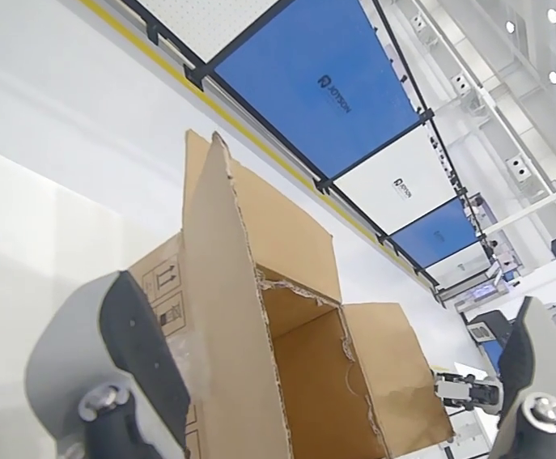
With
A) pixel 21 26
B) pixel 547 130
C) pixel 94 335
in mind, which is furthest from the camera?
pixel 547 130

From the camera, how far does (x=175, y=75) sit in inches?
92.82

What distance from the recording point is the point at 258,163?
8.862 feet

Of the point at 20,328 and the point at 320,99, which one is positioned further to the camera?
the point at 320,99

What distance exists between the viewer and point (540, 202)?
5640 mm

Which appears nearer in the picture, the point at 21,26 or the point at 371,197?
the point at 21,26

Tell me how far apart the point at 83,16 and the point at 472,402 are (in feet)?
7.201

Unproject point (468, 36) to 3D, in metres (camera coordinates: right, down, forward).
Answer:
(3.217, -3.300, 6.563)

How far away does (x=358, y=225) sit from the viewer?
12.692 feet

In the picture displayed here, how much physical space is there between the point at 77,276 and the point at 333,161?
2.949 m

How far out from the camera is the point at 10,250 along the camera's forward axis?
410 millimetres

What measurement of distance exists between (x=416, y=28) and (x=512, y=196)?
317.1cm

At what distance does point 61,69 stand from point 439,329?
14.410 feet

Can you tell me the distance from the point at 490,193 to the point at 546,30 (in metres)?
2.515

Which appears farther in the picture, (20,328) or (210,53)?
(210,53)

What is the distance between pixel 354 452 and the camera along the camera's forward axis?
473 mm

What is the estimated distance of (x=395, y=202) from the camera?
12.519ft

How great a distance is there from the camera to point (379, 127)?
3051 mm

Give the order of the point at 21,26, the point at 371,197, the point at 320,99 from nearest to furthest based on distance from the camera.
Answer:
the point at 21,26
the point at 320,99
the point at 371,197

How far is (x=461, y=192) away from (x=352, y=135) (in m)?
1.480

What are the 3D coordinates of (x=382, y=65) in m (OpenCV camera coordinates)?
(0.695, -1.092, 2.639)

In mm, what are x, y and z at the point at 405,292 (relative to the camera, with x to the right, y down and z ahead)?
(1417, 689, 4118)

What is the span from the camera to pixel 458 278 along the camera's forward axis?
17.078 feet
